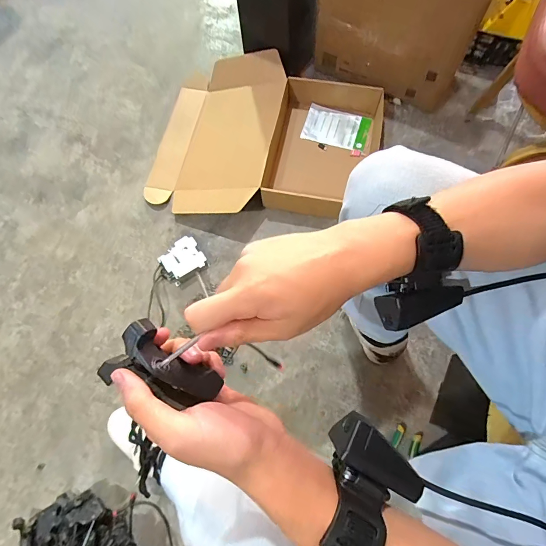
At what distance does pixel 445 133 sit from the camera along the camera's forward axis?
965 mm

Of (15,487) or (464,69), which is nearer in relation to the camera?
(15,487)

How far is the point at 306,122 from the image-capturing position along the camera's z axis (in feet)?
3.319

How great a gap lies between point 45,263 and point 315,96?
0.866 metres

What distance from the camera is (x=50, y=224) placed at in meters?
0.914

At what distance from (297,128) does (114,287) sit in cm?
66.3

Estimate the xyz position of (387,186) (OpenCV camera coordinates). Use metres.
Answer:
(0.110, -0.083, 0.335)

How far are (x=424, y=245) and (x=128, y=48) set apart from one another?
1260 millimetres

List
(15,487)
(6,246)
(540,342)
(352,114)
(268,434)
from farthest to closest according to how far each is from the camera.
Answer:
(352,114), (6,246), (15,487), (540,342), (268,434)

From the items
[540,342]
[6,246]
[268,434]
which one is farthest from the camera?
[6,246]

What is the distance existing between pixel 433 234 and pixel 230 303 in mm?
156

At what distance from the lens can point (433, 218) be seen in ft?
0.849

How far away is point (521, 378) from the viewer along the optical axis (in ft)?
1.166

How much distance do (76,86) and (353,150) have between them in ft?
2.871

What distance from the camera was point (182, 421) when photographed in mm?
205

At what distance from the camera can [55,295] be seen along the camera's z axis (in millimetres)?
858

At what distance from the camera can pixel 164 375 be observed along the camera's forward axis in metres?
0.225

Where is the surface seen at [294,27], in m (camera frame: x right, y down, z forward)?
(0.057, -0.645, 0.914)

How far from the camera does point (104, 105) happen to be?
1.047 meters

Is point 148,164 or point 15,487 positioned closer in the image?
point 15,487

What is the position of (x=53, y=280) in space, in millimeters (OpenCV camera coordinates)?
(-546, 20, 869)

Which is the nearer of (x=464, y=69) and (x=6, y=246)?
(x=6, y=246)

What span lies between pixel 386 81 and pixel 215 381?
1.137 m
